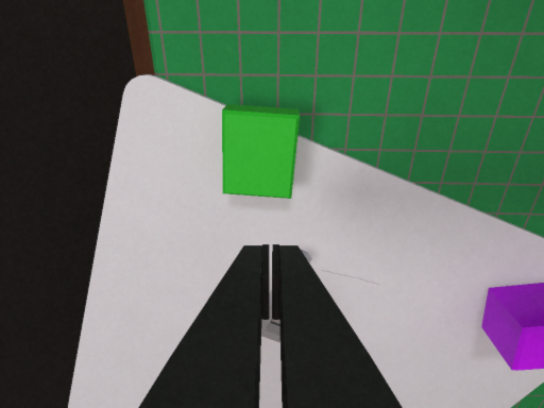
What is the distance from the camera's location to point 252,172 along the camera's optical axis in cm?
12.7

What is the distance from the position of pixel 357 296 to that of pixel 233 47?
0.457 ft

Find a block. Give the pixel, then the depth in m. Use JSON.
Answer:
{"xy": [516, 324], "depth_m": 0.146}

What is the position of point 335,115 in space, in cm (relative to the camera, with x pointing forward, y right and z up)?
(13.4, 2.7, 3.8)

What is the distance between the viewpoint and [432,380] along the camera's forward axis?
0.203 meters

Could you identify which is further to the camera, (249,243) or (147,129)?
(249,243)

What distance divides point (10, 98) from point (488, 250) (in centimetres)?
57.7

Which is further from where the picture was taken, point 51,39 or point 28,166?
point 51,39

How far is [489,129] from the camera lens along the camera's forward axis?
134 millimetres

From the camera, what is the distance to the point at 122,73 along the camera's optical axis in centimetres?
74.1

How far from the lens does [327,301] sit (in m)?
0.071

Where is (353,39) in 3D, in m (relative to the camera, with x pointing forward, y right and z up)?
(0.121, 0.031, 0.063)

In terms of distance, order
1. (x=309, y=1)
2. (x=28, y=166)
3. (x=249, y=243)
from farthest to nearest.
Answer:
(x=28, y=166)
(x=249, y=243)
(x=309, y=1)

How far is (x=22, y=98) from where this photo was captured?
0.459m

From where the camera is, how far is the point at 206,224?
15.7 cm

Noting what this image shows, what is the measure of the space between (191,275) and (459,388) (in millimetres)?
189

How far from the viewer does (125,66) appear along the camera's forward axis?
29.73 inches

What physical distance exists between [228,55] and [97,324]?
0.570 ft
